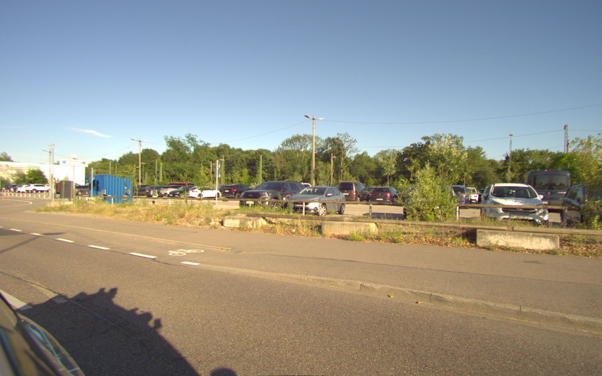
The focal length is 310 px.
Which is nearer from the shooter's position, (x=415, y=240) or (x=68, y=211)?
(x=415, y=240)

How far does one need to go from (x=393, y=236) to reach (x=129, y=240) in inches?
315

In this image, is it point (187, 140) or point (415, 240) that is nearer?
point (415, 240)

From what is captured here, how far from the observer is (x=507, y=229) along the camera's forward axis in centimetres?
736

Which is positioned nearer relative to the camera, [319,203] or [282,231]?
[282,231]

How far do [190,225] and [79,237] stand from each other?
3731 mm

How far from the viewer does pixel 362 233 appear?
900 cm

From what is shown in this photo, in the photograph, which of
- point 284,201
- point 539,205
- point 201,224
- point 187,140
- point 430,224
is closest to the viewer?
point 430,224

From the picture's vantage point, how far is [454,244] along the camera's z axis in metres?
7.66

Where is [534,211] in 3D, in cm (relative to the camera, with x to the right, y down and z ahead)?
(746, 75, 978)

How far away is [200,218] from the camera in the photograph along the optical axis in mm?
13735

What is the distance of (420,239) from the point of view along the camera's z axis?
320 inches

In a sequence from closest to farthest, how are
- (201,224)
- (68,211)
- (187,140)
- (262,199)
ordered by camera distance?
(201,224), (262,199), (187,140), (68,211)

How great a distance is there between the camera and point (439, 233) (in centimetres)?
881

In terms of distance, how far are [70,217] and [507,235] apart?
1974 cm

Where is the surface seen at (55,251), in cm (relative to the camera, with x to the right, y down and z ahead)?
(-611, 160, 795)

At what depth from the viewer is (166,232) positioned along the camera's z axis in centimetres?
1132

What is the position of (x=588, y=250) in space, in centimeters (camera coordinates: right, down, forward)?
(600, 126, 642)

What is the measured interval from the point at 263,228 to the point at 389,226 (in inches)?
180

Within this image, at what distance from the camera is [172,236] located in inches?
414

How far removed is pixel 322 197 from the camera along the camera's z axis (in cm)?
1450

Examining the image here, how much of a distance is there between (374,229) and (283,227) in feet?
10.5

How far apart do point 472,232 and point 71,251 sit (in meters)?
10.5
